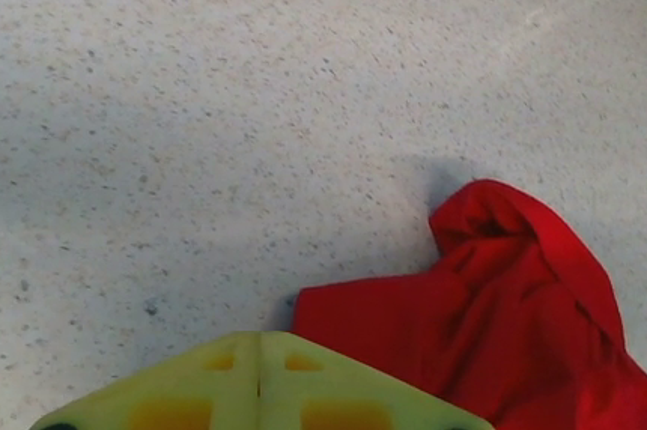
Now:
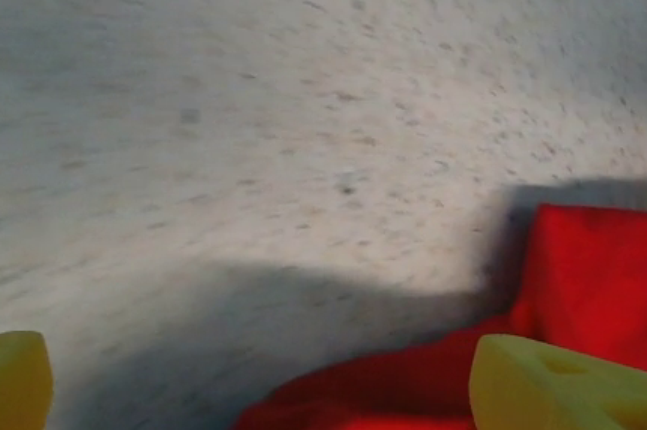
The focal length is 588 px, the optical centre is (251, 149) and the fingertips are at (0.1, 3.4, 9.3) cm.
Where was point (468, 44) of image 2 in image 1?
[234, 185]
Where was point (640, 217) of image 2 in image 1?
[374, 281]
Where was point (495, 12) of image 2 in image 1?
[253, 157]
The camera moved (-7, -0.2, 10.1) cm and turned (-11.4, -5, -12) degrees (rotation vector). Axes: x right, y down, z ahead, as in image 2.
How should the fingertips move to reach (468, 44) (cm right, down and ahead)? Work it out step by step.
In image 1: (234, 185)
Lens distortion: small
Without the rotation = (234, 185) rotated by (11.4, 5, 12) degrees = (290, 69)
Disparity in x = 290 - 468 = -178 px
Pixels from centre = 290 - 251 = 39 px
Depth = (focal length · move right - pixels from centre · move ahead) / disparity = (588 · (-7) - 39 · 10.1) / (-178) = (-4116 - 393.9) / (-178) = -4509.9 / (-178) = 25.3 cm
Right of the camera = (x - centre x) · depth / focal length = (468 - 251) · 25.3 / 588 = 9.3 cm
Down from the camera = (y - centre y) · depth / focal length = (44 - 149) · 25.3 / 588 = -4.5 cm
From the fingertips = (right, down, depth) - fingertips = (9.3, -4.5, 25.3) - (0.1, 3.4, 9.3) = (9.2, -7.9, 16.0) cm
Would closing now pinch that exact spot? no
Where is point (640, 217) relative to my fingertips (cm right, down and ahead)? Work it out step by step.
In image 1: (374, 281)
Lens distortion: small
Without the rotation = (374, 281) rotated by (11.4, 5, 12) degrees = (406, 192)
Disparity in x = 406 - 640 = -234 px
Pixels from centre = 406 - 251 = 155 px
Depth = (focal length · move right - pixels from centre · move ahead) / disparity = (588 · (-7) - 155 · 10.1) / (-234) = (-4116 - 1565.5) / (-234) = -5681.5 / (-234) = 24.3 cm
Right of the camera ≈ 16.3 cm
Down from the camera ≈ 2.8 cm
From the fingertips = (right, down, depth) - fingertips = (16.3, 2.8, 24.3) - (0.1, 3.4, 9.3) = (16.2, -0.6, 15.0) cm
Would closing now pinch that exact spot? no
